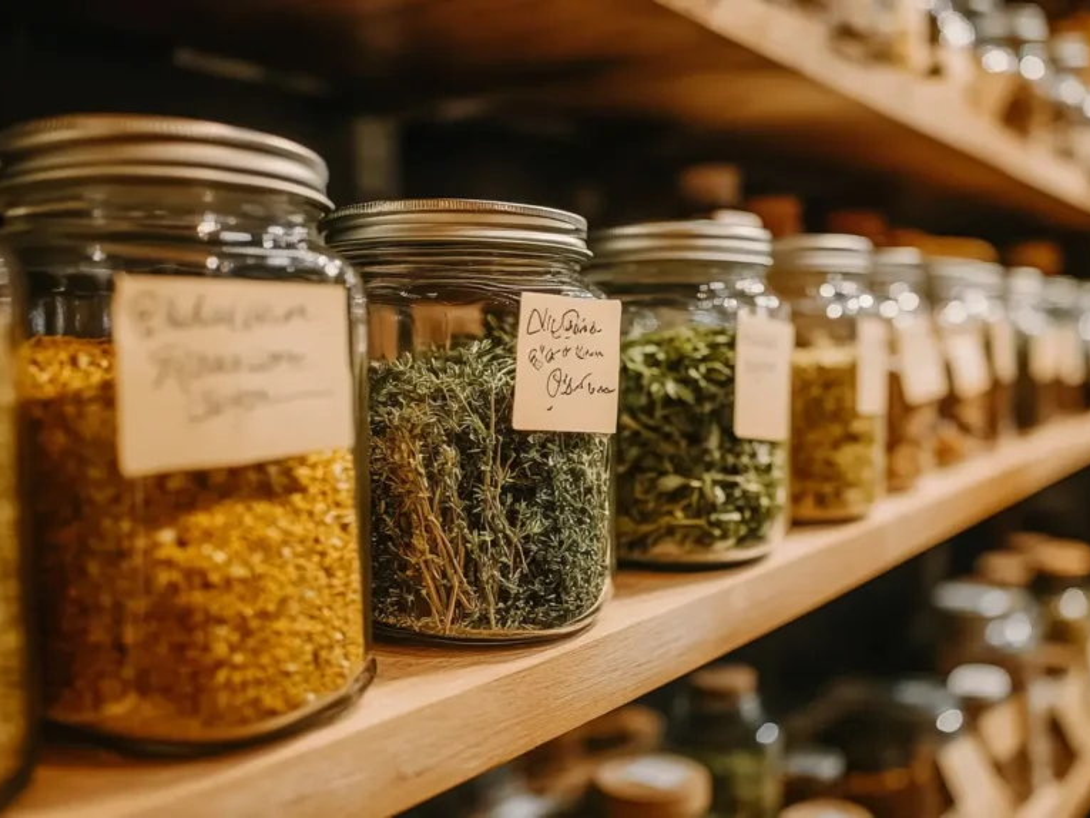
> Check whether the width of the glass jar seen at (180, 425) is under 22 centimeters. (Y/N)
Y.
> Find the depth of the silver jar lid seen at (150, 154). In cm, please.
39.9 centimeters.
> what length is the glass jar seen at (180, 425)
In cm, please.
17.2 centimeters.
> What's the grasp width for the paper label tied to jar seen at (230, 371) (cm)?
6.2 centimeters.
